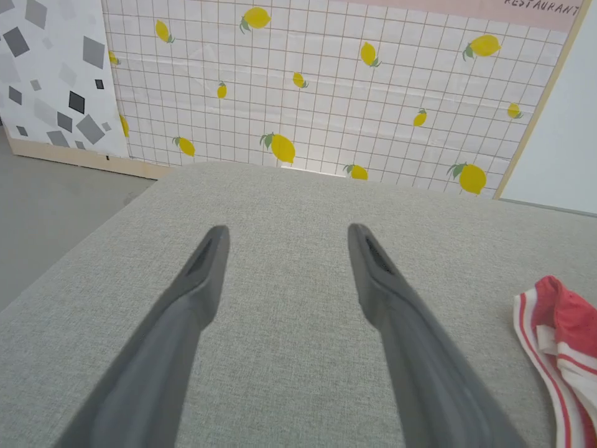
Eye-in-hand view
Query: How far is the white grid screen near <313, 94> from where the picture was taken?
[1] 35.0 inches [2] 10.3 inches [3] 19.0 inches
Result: [1] 35.0 inches
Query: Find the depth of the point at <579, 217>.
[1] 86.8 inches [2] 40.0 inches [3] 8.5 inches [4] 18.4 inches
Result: [4] 18.4 inches
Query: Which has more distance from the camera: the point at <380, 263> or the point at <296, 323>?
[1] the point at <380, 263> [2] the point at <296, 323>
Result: [2] the point at <296, 323>
